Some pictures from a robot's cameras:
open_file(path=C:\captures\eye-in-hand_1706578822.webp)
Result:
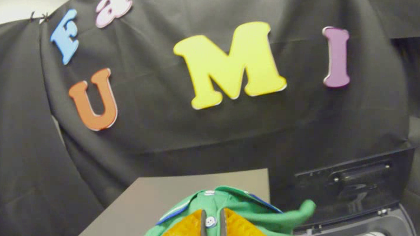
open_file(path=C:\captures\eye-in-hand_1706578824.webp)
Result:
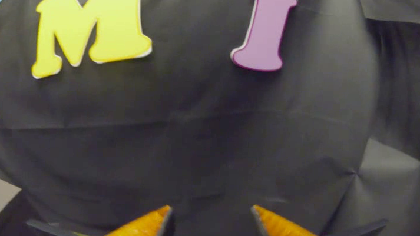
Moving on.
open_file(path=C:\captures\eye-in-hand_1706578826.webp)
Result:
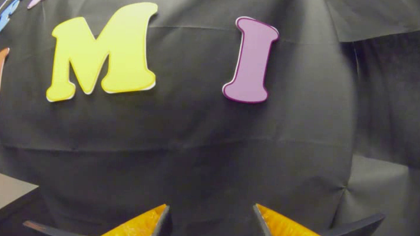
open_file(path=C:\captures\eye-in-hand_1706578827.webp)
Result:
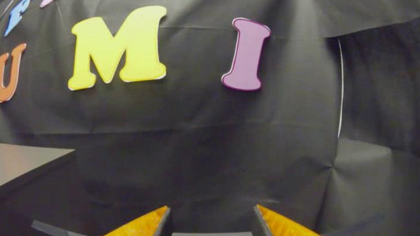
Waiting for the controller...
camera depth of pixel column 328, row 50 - 0.529 meters
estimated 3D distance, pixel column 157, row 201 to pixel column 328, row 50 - 0.868 meters
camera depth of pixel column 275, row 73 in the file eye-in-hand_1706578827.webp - 0.596 meters
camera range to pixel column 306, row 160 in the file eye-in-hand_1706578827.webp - 0.565 meters
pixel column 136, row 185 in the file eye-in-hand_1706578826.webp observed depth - 0.475 meters
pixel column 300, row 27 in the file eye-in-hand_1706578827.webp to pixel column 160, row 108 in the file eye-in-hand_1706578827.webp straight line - 0.584 meters
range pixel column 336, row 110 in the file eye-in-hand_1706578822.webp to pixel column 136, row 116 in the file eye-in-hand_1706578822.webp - 0.801 meters
